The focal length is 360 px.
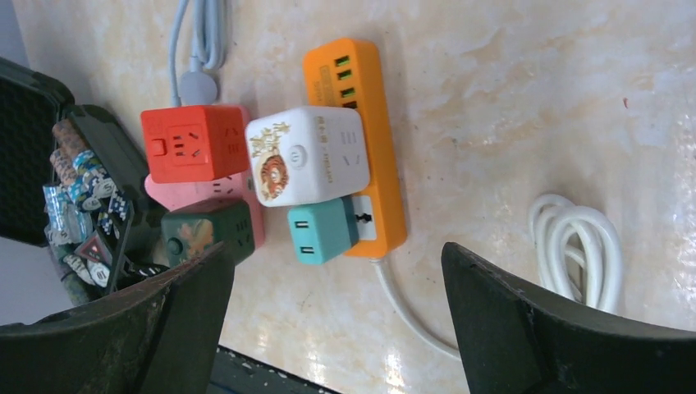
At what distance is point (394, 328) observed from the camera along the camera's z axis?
1.013 feet

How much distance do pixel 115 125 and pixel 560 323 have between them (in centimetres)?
57.6

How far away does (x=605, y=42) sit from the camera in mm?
189

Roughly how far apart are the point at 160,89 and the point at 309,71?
0.875 ft

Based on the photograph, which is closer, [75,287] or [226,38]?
[226,38]

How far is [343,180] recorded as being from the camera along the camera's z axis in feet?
0.72

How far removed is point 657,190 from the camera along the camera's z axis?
0.19 meters

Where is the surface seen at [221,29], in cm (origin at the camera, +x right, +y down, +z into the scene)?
(-12.1, -16.2, 33.6)

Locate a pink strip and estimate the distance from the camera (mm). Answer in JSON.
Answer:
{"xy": [258, 223], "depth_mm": 363}

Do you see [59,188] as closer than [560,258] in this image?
No

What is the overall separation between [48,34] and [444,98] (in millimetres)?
685

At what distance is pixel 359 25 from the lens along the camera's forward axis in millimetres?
267

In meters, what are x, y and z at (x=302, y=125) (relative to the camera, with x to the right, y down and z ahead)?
(-0.026, -0.042, 0.201)

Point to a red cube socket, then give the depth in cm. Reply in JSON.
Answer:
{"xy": [193, 144], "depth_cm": 27.5}

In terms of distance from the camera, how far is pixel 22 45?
0.66 metres

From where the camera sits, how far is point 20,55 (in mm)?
661

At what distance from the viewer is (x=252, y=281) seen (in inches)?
16.12

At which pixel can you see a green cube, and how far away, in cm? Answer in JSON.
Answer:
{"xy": [205, 234], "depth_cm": 29.0}

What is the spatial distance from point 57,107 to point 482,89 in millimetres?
555
